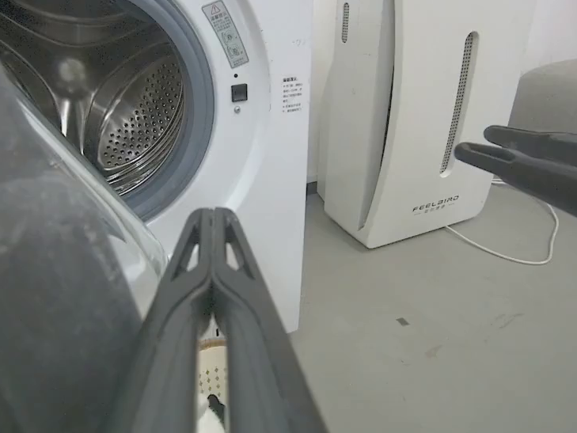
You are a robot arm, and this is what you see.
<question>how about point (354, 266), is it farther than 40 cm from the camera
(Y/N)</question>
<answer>Y</answer>
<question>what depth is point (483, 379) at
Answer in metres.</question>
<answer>~0.71 m</answer>
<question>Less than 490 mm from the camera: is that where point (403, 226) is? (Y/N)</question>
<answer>N</answer>
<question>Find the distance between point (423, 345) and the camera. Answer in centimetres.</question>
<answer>~76 cm</answer>
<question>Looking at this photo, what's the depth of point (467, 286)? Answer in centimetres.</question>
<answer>~90 cm</answer>
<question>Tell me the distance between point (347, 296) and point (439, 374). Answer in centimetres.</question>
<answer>~22 cm</answer>
